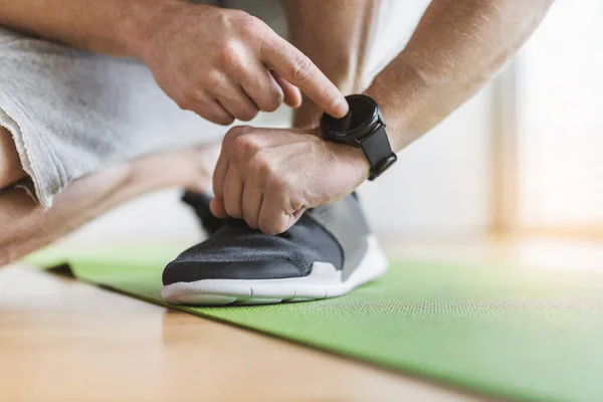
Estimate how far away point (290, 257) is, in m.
0.75
